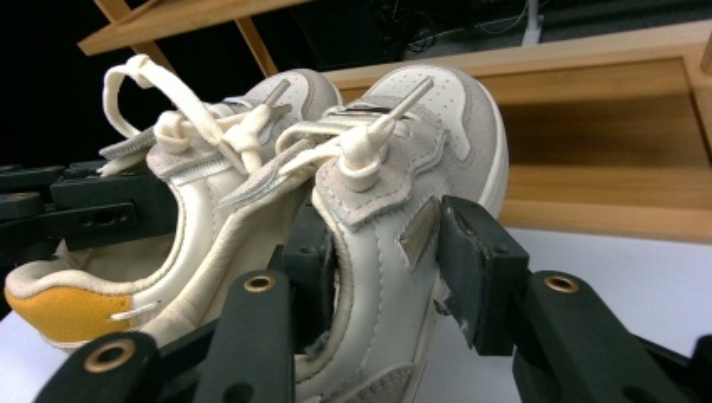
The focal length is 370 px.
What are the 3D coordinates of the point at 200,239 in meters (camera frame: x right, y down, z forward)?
(-0.044, 0.011, 0.105)

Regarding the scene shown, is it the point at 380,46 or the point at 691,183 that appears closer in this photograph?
the point at 691,183

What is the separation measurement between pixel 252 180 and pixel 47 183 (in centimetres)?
9.2

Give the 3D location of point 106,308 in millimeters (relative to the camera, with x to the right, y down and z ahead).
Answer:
(-66, 28, 96)

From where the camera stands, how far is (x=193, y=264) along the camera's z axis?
0.103m

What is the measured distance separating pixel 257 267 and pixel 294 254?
0.049m

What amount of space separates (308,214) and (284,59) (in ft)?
5.373

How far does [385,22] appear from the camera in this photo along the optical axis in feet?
6.005

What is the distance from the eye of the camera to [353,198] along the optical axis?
8.6cm

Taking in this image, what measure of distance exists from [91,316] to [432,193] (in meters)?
0.098

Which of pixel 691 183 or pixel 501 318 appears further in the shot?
pixel 691 183

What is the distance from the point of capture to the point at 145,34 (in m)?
0.256

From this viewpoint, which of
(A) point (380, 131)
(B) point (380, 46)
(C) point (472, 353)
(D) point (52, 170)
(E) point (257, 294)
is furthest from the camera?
(B) point (380, 46)

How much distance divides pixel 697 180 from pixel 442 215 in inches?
9.94

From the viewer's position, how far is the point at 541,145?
30.8 cm

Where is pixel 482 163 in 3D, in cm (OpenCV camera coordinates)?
(4.5, -1.4, 12.8)

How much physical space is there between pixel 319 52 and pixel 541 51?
143.3 centimetres

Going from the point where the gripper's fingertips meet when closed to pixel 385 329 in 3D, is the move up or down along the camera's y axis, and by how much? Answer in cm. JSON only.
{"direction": "down", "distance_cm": 2.2}

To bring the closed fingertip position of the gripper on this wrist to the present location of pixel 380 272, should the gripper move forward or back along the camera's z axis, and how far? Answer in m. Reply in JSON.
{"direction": "back", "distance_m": 0.028}

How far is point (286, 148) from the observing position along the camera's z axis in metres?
0.123

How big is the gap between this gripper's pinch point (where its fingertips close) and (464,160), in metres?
0.039

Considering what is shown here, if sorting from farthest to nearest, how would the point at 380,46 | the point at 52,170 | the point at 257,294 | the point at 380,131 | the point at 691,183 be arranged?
the point at 380,46
the point at 691,183
the point at 52,170
the point at 380,131
the point at 257,294

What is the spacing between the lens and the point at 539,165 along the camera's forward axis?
0.294 metres

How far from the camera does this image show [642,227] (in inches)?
8.98

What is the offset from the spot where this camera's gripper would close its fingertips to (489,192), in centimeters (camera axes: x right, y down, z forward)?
(3.8, -1.2, 1.4)

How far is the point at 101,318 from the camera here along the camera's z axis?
0.097 meters

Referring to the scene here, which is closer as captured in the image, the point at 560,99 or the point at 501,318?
the point at 501,318
